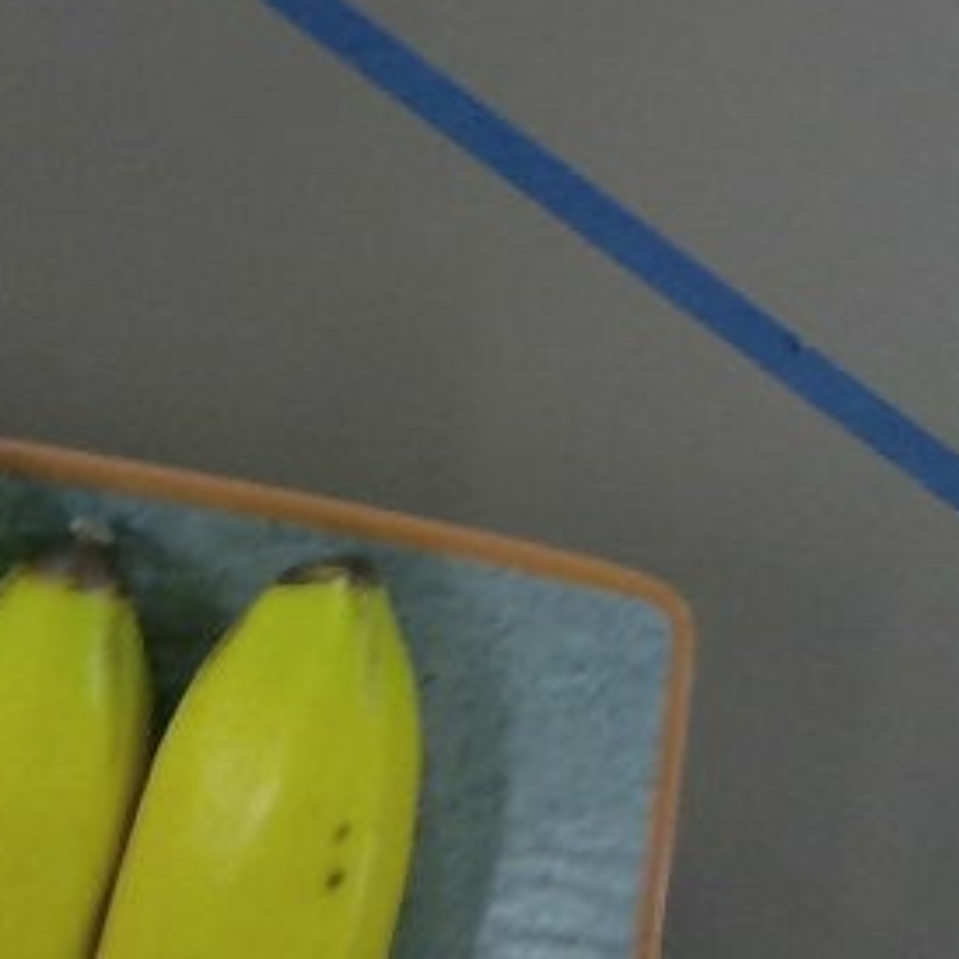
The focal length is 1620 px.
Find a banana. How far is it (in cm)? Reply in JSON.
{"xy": [267, 862], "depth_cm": 21.2}
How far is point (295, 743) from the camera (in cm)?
21.6
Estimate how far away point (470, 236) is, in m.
0.31
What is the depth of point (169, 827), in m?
0.21
